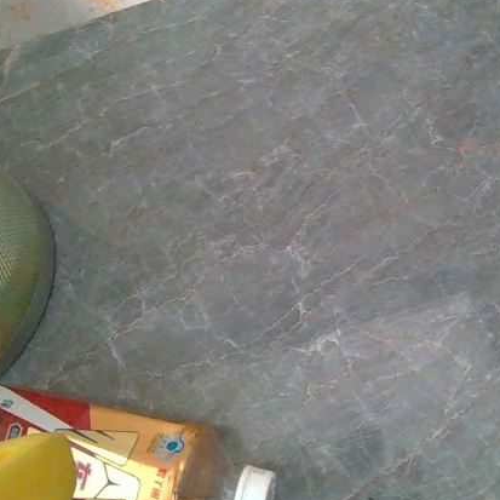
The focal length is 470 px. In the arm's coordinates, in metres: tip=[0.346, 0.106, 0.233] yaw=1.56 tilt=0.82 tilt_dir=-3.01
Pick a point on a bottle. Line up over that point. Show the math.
Bottle: pixel (154, 477)
Going straight down, the gripper lands at: (357, 455)
Offset right in the picture ≈ -0.102 m
Offset up in the picture ≈ -0.011 m
Picture right, in the arm's axes = (cos(yaw), sin(yaw)) = (cos(1.56), sin(1.56)) = (0.011, 1.000)
Picture up, in the arm's axes = (-sin(yaw), cos(yaw)) = (-1.000, 0.011)
Move = offset right * picture right + offset up * picture up = -0.102 * (0.011, 1.000) + (-0.011) * (-1.000, 0.011) = (0.010, -0.102) m
Target = tip + move = (0.346, 0.106) + (0.010, -0.102) = (0.356, 0.004) m
Length of the move = sqrt(0.010^2 + (-0.102)^2) = 0.102 m
Lined up to begin with (within 0.02 m)? 0.102 >= 0.02, so no
